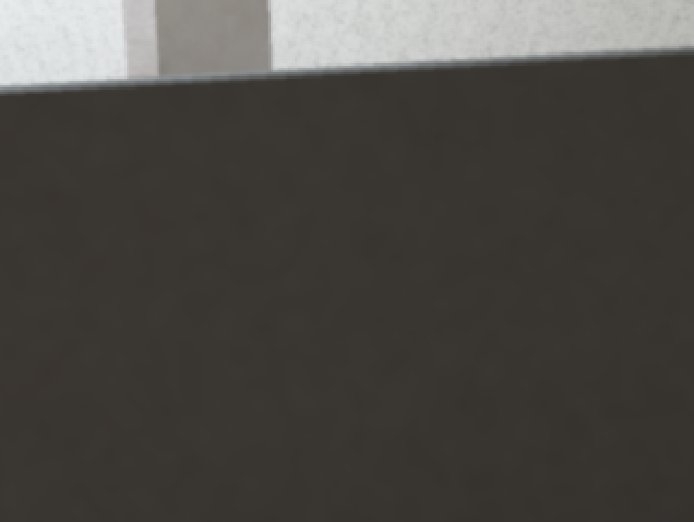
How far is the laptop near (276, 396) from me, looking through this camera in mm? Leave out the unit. 342
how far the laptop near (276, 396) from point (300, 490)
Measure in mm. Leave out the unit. 34
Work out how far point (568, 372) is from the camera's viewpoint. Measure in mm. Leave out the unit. 375
